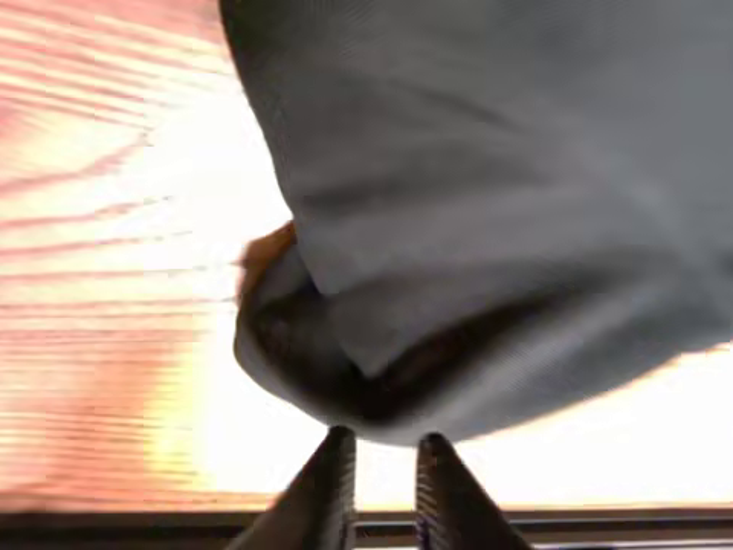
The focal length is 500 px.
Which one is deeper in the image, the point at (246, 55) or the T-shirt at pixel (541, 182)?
It would be the T-shirt at pixel (541, 182).

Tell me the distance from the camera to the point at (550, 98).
Around 5 inches.

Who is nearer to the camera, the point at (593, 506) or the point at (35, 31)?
The point at (35, 31), I think.

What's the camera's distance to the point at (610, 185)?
5 inches, roughly.

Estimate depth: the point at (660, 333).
Looks like 7 inches.

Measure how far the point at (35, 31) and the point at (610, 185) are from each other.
It comes to 5 inches.

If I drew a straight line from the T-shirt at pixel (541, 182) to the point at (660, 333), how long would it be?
Approximately 4 inches.

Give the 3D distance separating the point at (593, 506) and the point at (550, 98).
roughly 11 inches

